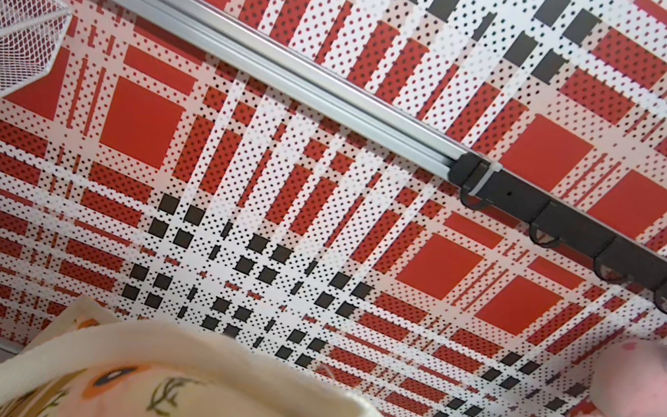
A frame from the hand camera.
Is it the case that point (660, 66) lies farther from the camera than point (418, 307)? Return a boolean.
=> false
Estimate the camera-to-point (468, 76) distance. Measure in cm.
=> 45 cm
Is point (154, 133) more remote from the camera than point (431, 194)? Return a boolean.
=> false
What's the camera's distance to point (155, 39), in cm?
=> 38 cm
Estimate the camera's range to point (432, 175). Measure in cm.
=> 49 cm
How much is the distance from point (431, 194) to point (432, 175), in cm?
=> 2 cm
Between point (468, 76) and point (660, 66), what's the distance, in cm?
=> 16 cm
